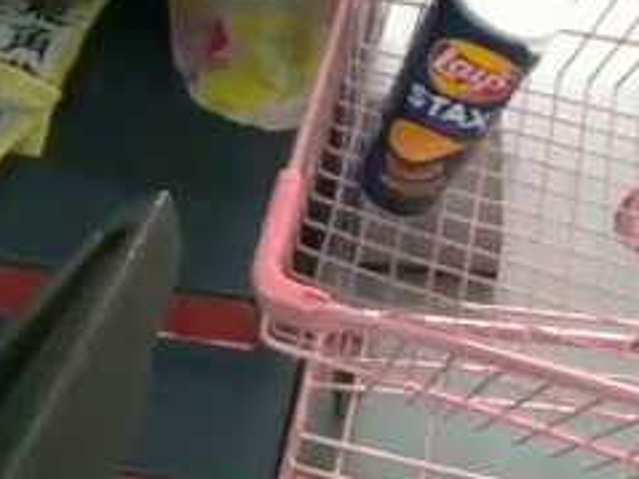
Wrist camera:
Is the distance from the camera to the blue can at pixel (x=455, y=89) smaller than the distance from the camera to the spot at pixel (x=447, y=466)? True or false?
True
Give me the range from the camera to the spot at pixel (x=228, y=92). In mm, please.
734
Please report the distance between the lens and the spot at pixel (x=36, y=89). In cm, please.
74.6
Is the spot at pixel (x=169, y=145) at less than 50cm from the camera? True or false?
False
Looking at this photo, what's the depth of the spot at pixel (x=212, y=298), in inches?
27.0
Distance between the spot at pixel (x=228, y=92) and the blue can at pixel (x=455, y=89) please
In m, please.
0.291
